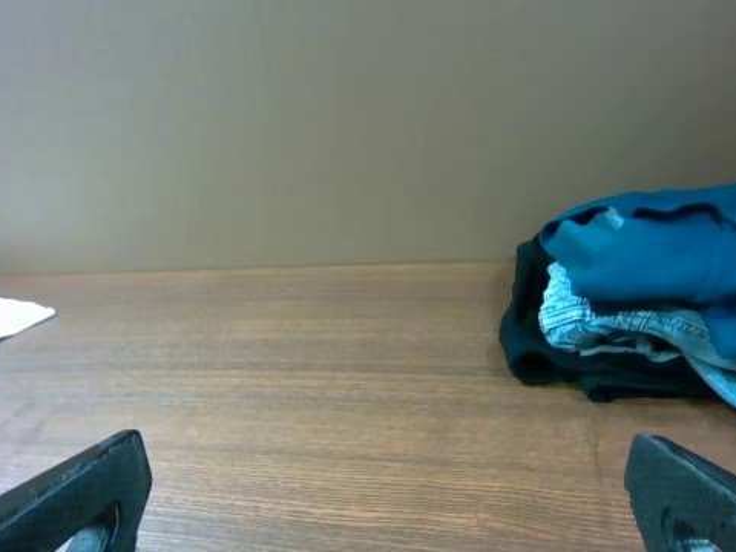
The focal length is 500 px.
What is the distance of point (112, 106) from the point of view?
605 millimetres

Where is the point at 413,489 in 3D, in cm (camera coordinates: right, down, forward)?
(3.0, 13.8, 31.8)

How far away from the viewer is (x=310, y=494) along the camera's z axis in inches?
12.85

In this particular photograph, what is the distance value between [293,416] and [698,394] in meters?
0.31

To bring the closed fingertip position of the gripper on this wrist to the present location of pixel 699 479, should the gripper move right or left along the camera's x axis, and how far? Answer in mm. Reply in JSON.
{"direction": "right", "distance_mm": 44}

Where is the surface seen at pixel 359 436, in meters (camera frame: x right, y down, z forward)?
(-0.006, 0.118, 0.369)

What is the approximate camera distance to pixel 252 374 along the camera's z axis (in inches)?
18.10

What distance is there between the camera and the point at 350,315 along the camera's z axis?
539 mm

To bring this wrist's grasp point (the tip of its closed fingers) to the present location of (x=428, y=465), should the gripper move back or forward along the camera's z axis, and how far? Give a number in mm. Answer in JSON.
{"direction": "forward", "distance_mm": 240}

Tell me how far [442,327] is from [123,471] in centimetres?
42.0

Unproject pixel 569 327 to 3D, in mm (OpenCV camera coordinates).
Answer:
(158, 40, 379)

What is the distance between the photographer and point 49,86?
0.61 metres

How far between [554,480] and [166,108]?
1.831 feet

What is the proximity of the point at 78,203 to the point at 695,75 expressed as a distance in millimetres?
748

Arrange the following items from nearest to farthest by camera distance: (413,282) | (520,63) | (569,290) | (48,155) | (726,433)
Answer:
1. (726,433)
2. (569,290)
3. (520,63)
4. (413,282)
5. (48,155)

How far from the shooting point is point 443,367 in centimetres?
43.1

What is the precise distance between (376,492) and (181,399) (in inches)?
8.17

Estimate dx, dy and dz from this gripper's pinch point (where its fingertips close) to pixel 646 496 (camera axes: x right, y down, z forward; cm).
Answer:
(4.4, 0.5, -0.9)

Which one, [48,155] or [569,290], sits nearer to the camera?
[569,290]

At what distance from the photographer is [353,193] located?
0.60 meters

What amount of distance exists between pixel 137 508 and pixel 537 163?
1.751 feet

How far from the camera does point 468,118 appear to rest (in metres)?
0.53

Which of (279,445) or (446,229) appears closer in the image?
(279,445)

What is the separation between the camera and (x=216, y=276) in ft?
2.22

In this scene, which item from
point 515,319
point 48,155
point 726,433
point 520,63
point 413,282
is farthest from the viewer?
point 48,155

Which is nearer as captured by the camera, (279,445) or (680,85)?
(279,445)

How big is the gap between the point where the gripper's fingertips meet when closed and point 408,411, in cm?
30.0
